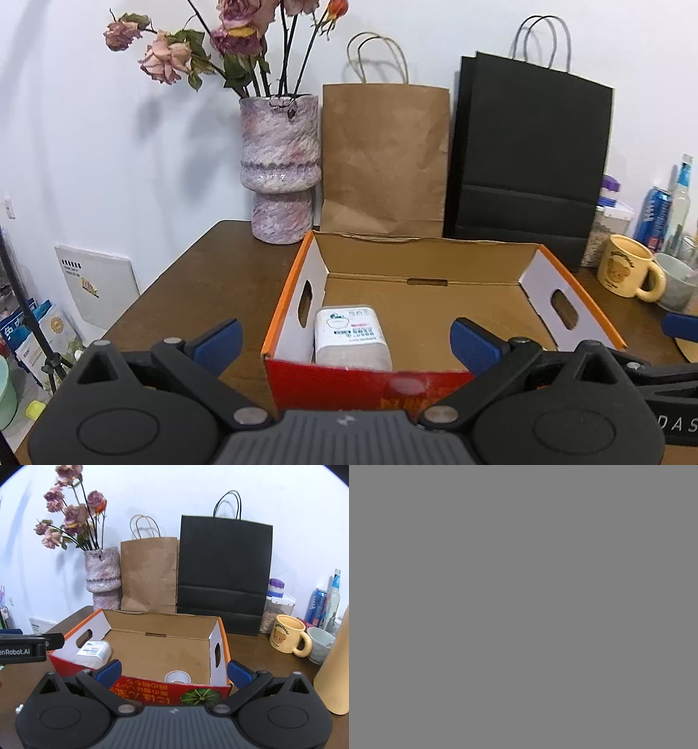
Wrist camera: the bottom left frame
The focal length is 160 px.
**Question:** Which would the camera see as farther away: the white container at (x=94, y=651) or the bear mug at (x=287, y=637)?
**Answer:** The bear mug

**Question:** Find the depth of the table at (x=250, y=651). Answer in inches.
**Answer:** 14.8 inches

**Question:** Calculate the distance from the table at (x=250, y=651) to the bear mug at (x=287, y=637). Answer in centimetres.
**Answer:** 10.8 centimetres

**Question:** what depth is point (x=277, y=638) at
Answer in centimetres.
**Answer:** 36.9 centimetres

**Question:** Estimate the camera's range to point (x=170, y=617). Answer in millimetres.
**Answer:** 408 millimetres

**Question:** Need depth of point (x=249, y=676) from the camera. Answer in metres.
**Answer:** 0.092 metres

